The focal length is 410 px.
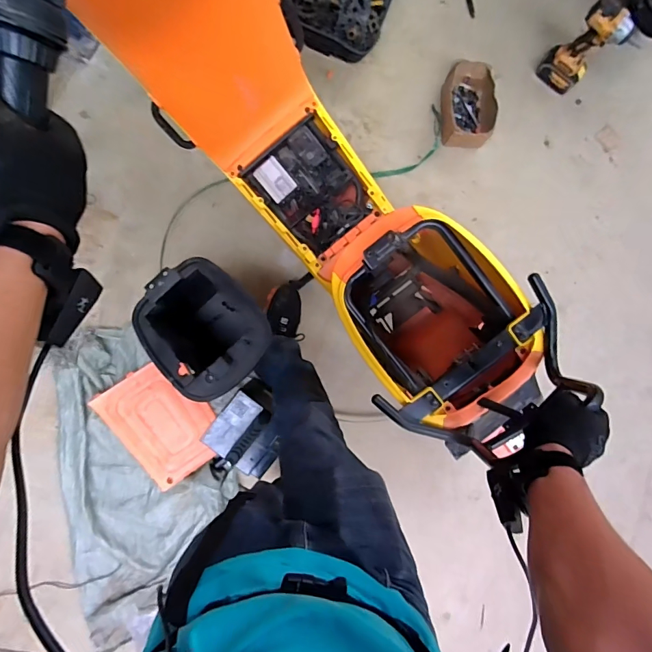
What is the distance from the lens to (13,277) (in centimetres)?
27.6

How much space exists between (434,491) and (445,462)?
0.106 m

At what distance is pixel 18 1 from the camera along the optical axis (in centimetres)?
30.1

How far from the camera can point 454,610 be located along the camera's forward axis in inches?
48.93

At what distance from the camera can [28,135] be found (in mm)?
317

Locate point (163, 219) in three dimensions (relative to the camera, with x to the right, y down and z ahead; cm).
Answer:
(-51.2, -33.5, 134.4)

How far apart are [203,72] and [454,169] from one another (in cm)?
79.3

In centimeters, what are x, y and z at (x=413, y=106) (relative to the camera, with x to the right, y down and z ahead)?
(27.0, -66.8, 128.5)

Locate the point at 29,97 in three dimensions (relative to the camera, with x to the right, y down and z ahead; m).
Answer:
(-0.223, -0.171, 0.328)

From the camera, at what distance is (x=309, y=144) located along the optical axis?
3.346ft

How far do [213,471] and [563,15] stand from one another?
1.730 metres

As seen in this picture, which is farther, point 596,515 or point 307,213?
point 307,213

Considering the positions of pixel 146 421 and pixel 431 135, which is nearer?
pixel 146 421

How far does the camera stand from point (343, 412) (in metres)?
1.249

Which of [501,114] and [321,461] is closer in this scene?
[321,461]

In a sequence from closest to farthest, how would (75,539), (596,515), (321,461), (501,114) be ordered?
(596,515) < (321,461) < (75,539) < (501,114)

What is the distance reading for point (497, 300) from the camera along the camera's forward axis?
670mm

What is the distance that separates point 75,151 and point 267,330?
21.58 inches

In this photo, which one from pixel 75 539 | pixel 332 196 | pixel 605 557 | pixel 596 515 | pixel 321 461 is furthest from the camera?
pixel 75 539

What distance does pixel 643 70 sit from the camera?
122.6 centimetres

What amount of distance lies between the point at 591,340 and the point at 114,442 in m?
1.537

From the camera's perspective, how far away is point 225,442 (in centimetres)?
95.3

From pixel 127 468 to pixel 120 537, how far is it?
0.641 feet
